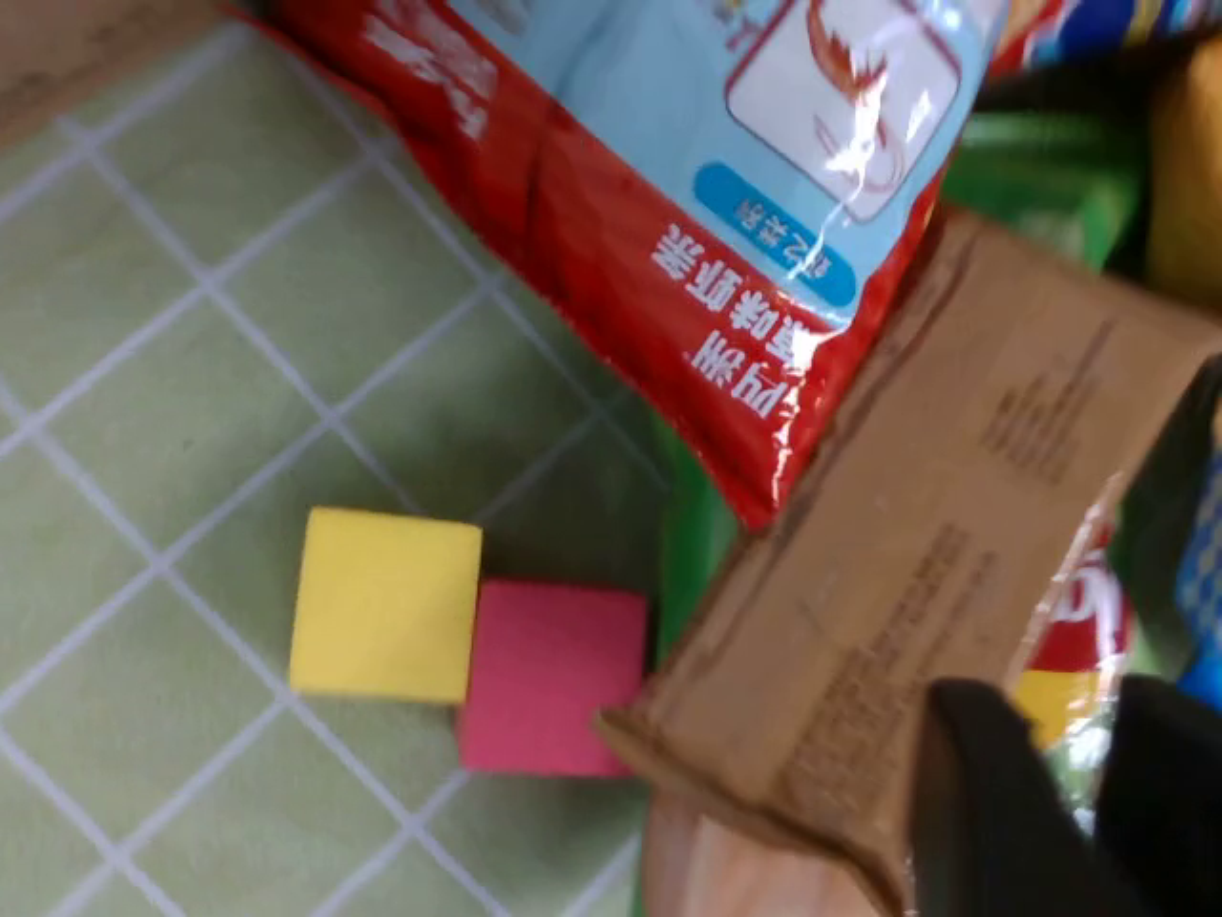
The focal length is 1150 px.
How far away from the viewer does the pink block @ (554, 675) sit? Reply in plain English. Answer: Measured from the camera, the pink block @ (554, 675) is 23.6cm away.
Quick check: width of the yellow block @ (382, 600)? Reply in plain English. Answer: A gripper closing on the yellow block @ (382, 600) needs an opening of about 3.5cm.
How far is the yellow block @ (382, 600) from me, looking through this camera? Reply in plain English. Answer: Along the camera's viewing axis, the yellow block @ (382, 600) is 23.1cm out.
The brown wafer pack — depth? Reply in plain English. Answer: The camera sees the brown wafer pack at a depth of 20.2cm.
Using depth, how far is the yellow block @ (382, 600) from the pink block @ (554, 675)? Reply in plain English. Answer: The yellow block @ (382, 600) and the pink block @ (554, 675) sit about 3.8cm from each other.
